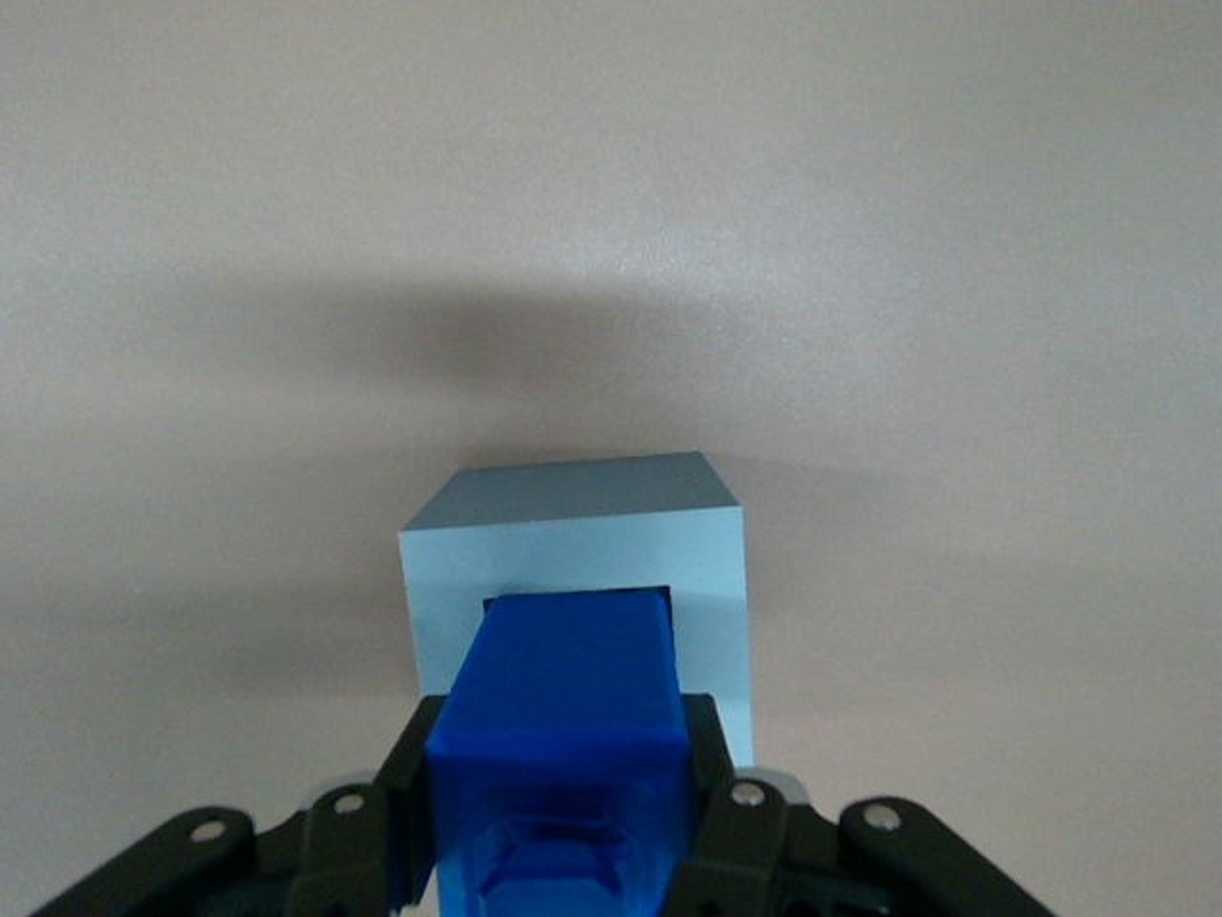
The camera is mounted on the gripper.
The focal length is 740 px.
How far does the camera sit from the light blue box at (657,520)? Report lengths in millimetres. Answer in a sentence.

I'd estimate 190 mm.

